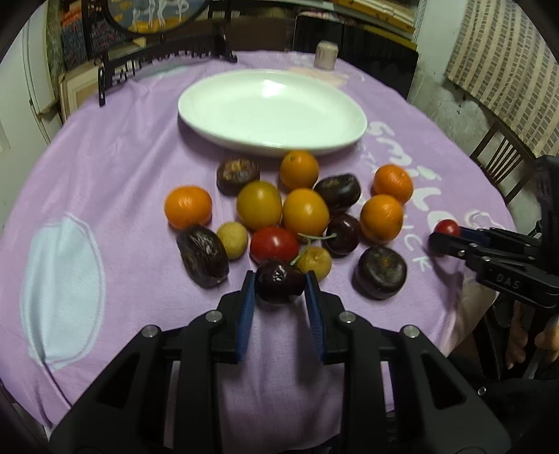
<question>Looking at this photo, what's the depth of point (x=125, y=144)? Round it.</question>
<answer>22 cm.</answer>
<question>Report the depth value at point (x=305, y=350). Round it.</question>
<answer>12 cm.</answer>
<question>which one is more distant point (x=137, y=103) or point (x=455, y=299)</question>
<answer>Point (x=137, y=103).</answer>
<question>Can you estimate how far point (x=137, y=103) is from point (x=113, y=226)? Round it.</question>
<answer>28 cm.</answer>
<question>How far does point (x=275, y=219) lie from the point of view of this shot? Round it.</question>
<answer>15 cm.</answer>
<question>For point (x=113, y=226) and point (x=344, y=81), which is farther from the camera?</question>
<answer>Point (x=344, y=81).</answer>
<question>What's the length of the vector from point (x=455, y=299) to point (x=344, y=81)? Round it.</question>
<answer>53 cm.</answer>
